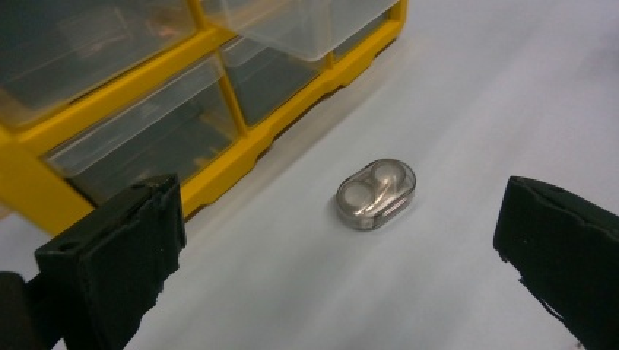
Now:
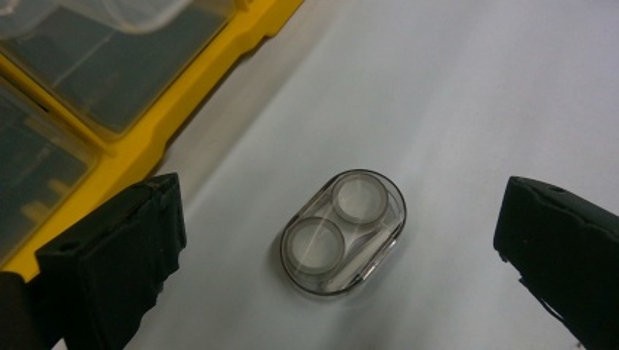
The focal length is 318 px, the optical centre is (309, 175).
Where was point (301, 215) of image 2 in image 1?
[352, 178]
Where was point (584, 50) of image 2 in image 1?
[563, 108]
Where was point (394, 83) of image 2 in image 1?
[422, 118]
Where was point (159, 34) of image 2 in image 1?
[283, 75]
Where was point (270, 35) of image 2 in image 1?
[344, 85]
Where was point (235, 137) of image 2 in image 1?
[314, 140]
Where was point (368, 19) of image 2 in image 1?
[410, 80]
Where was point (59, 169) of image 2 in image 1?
[222, 138]
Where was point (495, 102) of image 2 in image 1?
[491, 134]
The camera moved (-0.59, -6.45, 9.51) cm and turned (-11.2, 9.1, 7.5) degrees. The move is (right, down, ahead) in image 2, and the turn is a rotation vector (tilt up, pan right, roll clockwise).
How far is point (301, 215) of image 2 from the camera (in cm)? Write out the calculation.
In image 1: (352, 178)
Lens distortion: small
Corrected for the turn = (352, 178) rotated by (11.2, -9.1, -7.5) degrees = (297, 113)
Parallax in y = 113 - 215 = -102 px
Pixels from centre = 113 - 175 = -62 px
Depth = (focal length × move down - pixels from centre × move ahead) / parallax = (318 × (-6.45) - (-62) × 9.51) / (-102) = (-2051.1 - (-589.62)) / (-102) = -1461.48 / (-102) = 14.3 cm
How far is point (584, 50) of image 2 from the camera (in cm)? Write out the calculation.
In image 1: (563, 108)
Lens distortion: small
Corrected for the turn = (563, 108) rotated by (11.2, -9.1, -7.5) degrees = (489, 21)
Parallax in x = 489 - 584 = -95 px
Pixels from centre = 489 - 309 = 180 px
Depth = (focal length × move right - pixels from centre × move ahead) / parallax = (318 × (-0.59) - 180 × 9.51) / (-95) = (-187.62 - 1711.8) / (-95) = -1899.42 / (-95) = 20.0 cm
